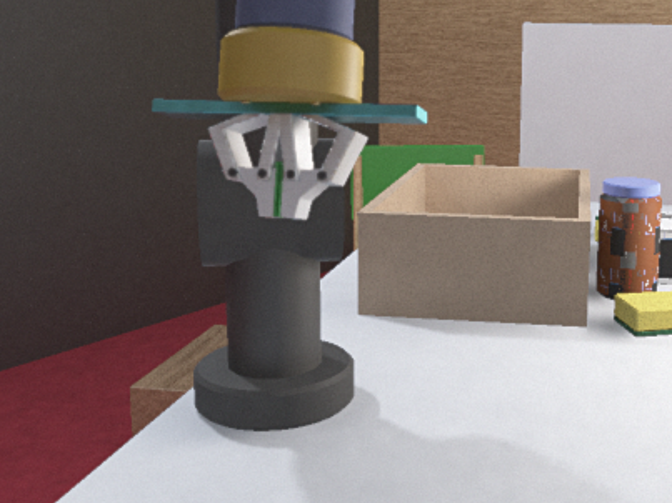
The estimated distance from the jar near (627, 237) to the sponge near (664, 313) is 13.2 cm.
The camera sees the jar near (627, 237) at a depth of 104.8 cm.
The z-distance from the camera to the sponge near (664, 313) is 94.6 cm.
